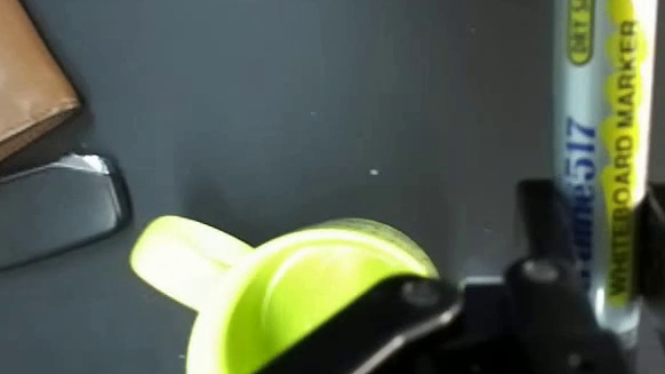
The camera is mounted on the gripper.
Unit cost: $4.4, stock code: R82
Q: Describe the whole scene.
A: A bright yellow-green mug sits on a dark surface, with its handle pointing to the left. A whiteboard marker is upright in the view on the right, by the black gripper parts. At the left edge are part of a brown, leather-like item and a dark, rounded-corner object.
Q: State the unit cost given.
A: $4.4
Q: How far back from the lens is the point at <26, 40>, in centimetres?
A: 35.5
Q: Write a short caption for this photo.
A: Lime mug and whiteboard marker near a black gripper
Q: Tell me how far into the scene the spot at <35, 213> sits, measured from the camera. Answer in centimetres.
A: 36.1
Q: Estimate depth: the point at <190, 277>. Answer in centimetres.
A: 28.6
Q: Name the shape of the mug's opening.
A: Round
